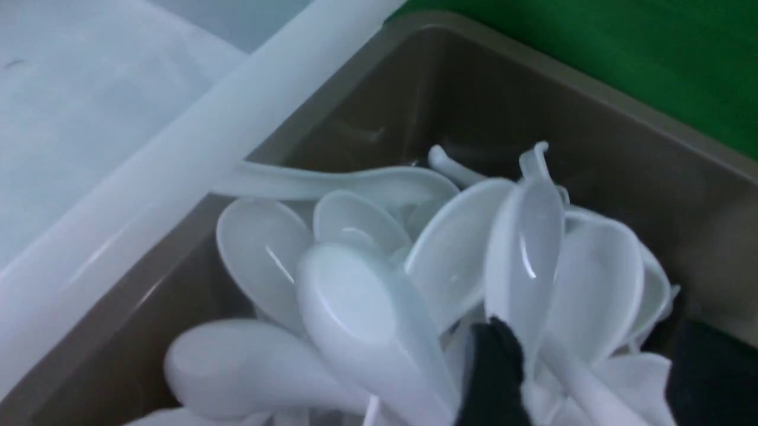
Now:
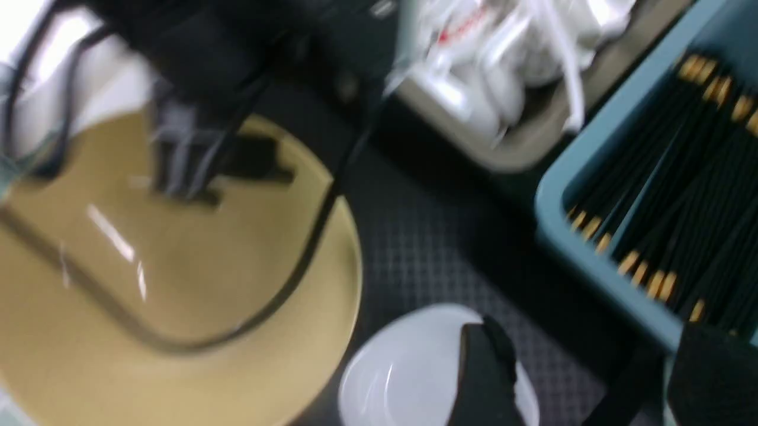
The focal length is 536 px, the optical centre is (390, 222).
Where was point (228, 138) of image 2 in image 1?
out of view
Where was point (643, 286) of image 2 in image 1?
out of view
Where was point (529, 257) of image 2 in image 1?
out of view
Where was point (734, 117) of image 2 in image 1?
out of view
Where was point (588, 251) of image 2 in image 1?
out of view
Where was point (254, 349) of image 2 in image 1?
out of view
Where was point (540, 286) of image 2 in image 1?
out of view
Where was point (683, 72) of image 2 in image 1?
out of view
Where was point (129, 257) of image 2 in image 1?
out of view
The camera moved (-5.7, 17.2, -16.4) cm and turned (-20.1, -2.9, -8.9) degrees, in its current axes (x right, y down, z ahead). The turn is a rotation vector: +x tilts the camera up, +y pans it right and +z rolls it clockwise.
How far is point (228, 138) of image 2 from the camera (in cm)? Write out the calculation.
Match in image 1: out of view, so can't triangulate
Depth ≈ 22.9 cm
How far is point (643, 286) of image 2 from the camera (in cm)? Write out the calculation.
Match in image 1: out of view, so can't triangulate
Depth ≈ 40.7 cm
